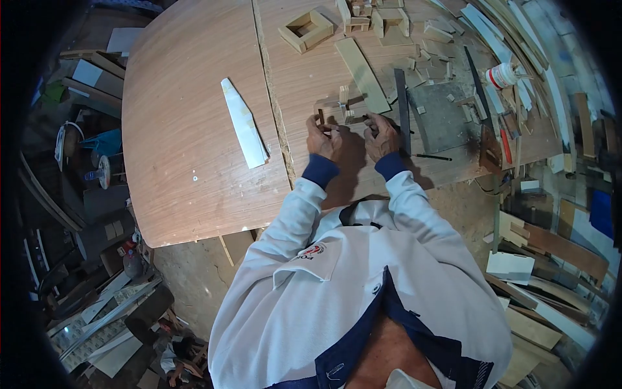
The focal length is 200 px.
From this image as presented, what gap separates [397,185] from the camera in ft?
1.31

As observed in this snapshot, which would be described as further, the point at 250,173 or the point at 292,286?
the point at 250,173

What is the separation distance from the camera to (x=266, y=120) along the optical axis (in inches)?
19.87

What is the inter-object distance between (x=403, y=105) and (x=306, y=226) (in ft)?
1.30

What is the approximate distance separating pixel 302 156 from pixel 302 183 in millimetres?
157

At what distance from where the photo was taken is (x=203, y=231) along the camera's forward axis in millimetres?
588

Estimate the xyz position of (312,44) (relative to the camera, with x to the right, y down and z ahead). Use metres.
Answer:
(-0.027, -0.449, 0.439)

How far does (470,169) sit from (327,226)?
1.597 ft

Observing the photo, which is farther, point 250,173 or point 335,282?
point 250,173

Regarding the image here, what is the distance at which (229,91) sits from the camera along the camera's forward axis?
1.579 ft

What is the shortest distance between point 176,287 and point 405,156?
7.680 ft

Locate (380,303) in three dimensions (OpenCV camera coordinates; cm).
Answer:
(5.6, 9.9, 16.9)

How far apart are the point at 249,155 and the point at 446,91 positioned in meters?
0.58

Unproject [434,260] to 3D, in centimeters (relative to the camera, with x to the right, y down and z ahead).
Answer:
(16.1, 8.4, 24.5)

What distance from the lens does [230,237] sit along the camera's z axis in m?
1.03

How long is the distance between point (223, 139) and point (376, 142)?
43.2cm

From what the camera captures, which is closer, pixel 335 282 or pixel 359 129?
pixel 335 282

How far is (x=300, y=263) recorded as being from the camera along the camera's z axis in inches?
9.87

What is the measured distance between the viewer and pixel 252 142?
0.51m

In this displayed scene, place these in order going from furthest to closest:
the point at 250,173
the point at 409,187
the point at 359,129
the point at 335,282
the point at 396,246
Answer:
the point at 250,173 > the point at 359,129 > the point at 409,187 > the point at 396,246 > the point at 335,282

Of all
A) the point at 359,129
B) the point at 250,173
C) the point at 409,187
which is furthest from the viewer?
the point at 250,173

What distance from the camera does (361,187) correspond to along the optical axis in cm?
52.6

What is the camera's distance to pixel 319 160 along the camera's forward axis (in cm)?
39.4
